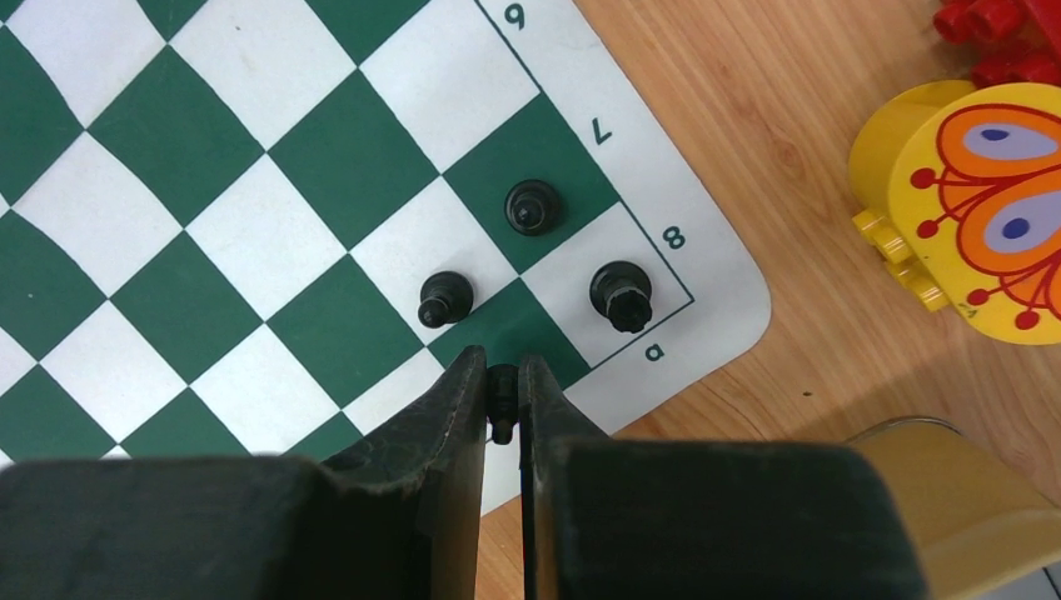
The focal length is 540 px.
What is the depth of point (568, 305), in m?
0.16
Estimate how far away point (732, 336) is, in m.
0.16
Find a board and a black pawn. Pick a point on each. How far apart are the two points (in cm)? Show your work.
Board: at (267, 153), depth ~ 15.6 cm
Black pawn: at (447, 296), depth ~ 15.3 cm
Gap in the image plane ~ 6.8 cm
Depth gap = 15.6 - 15.3 = 0.3 cm
Total distance = sqrt(gap in the image plane**2 + depth gap**2) = sqrt(6.8**2 + 0.3**2) = 6.8 cm
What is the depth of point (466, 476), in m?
0.10
